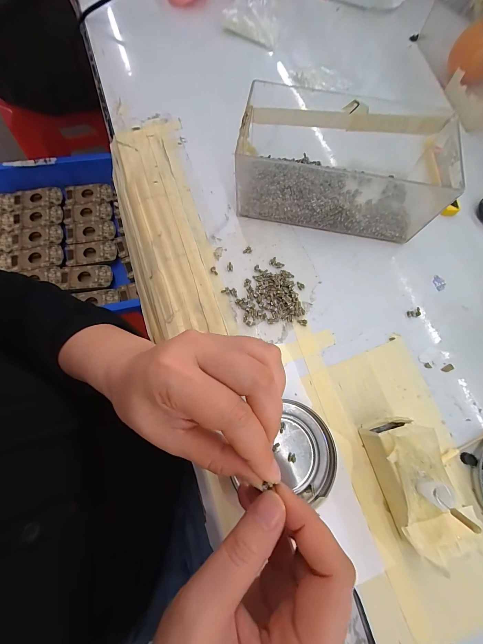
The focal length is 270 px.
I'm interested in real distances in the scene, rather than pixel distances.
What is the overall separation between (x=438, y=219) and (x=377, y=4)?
36.2 cm

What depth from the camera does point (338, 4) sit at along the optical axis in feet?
1.30

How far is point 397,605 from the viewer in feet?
0.60

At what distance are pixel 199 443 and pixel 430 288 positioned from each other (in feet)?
0.83

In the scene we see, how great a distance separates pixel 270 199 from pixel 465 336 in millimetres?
222

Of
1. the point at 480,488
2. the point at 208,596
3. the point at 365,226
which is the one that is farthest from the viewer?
the point at 365,226

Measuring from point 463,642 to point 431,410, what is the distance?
147 mm

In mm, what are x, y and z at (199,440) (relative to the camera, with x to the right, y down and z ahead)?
(-23, 65, 149)

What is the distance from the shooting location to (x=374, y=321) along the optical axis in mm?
248

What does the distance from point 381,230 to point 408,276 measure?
52 millimetres

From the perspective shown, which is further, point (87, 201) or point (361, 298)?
point (87, 201)

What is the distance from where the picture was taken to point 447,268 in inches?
10.55

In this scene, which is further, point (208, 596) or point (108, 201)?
point (108, 201)

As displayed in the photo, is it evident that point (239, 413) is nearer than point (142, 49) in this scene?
Yes

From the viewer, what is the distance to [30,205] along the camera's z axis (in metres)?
0.59

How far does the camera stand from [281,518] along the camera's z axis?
12.9 centimetres

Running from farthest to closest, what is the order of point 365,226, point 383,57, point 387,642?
point 383,57, point 365,226, point 387,642

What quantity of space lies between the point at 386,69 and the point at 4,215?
74.9cm

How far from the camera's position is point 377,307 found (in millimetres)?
252

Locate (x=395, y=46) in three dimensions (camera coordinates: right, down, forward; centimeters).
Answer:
(21.5, -38.4, 37.9)

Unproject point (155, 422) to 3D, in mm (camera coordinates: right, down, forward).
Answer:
(-48, 56, 151)

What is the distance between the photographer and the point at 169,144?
30.6cm

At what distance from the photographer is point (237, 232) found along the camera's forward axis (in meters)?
0.28
